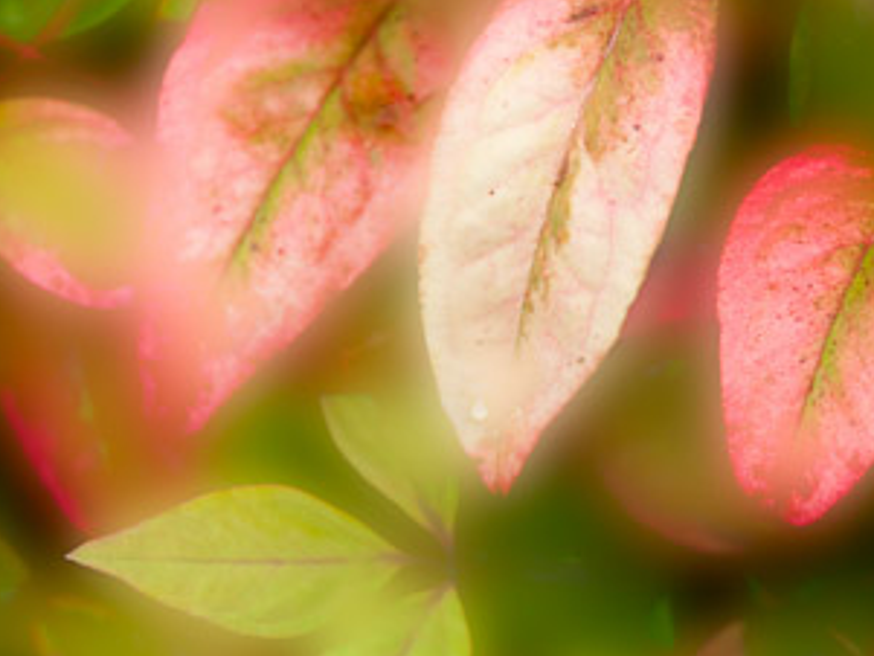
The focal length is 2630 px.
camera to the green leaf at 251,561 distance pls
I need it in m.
about 0.274 metres

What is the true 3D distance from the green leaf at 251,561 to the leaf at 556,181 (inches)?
about 2.1 inches

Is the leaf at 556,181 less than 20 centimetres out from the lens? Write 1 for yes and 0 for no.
0

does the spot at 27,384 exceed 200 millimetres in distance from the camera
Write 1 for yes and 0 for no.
1

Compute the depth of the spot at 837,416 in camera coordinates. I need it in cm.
about 25.9 centimetres

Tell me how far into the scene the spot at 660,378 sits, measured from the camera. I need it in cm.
about 26.8 centimetres

